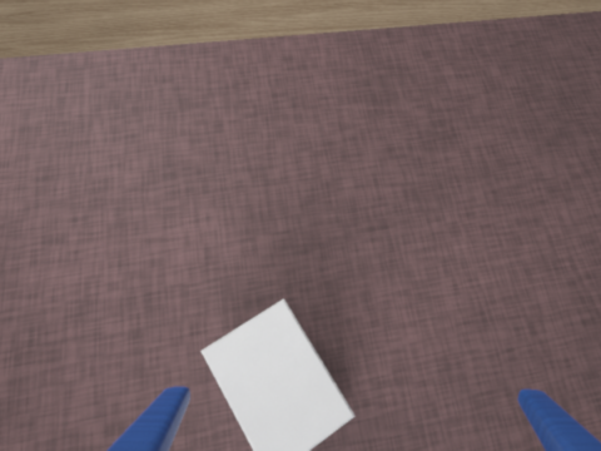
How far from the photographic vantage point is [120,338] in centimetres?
20.8

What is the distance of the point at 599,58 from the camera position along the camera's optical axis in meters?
0.270

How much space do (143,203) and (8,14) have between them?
137.9 cm

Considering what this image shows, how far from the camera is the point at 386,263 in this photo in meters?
0.220

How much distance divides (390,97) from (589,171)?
14.1cm

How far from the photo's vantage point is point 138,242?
226 mm

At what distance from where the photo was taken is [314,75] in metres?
0.264

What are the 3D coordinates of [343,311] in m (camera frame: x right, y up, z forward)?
(0.024, -0.047, 0.211)

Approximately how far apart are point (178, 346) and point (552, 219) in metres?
0.231

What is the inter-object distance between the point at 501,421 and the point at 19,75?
353 millimetres

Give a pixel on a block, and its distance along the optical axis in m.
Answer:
[277, 383], 0.161 m

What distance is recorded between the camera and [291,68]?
266 millimetres

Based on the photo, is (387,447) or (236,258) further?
(236,258)

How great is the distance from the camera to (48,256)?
0.734 feet

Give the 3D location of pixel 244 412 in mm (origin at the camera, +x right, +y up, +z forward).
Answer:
(-22, -75, 157)

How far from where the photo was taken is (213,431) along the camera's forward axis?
19.3 centimetres
